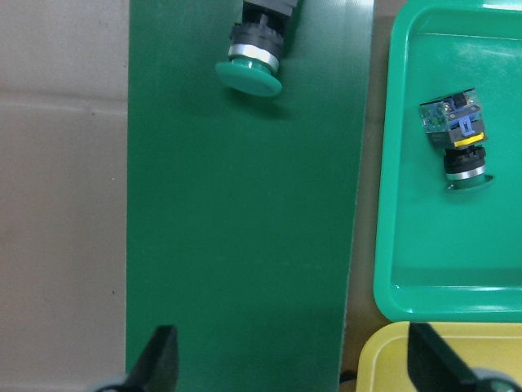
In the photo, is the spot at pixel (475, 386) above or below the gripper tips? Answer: In the photo, the spot at pixel (475, 386) is below the gripper tips.
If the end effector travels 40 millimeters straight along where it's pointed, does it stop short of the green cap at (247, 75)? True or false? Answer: True
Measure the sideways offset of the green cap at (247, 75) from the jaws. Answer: Close to 0.021 meters to the left.
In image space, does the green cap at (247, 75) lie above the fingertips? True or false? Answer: True.
